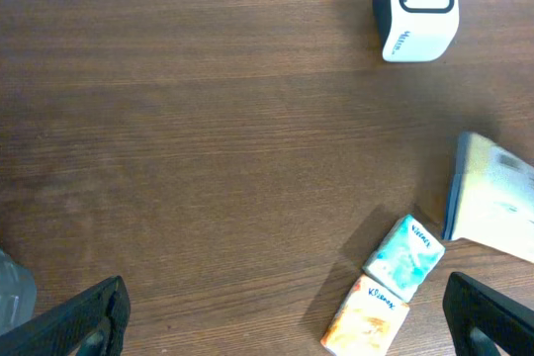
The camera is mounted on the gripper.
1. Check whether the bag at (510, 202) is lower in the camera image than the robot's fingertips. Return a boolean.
False.
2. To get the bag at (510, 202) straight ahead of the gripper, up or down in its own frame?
It's down in the gripper's frame.
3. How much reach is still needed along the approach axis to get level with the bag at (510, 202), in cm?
23.0 centimetres ahead.
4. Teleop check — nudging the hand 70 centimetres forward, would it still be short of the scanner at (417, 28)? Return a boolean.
False
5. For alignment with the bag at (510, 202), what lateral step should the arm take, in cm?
24.2 centimetres right.
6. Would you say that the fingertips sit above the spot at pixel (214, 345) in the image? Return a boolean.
True.
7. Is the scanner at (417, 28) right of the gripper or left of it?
Right, no doubt.
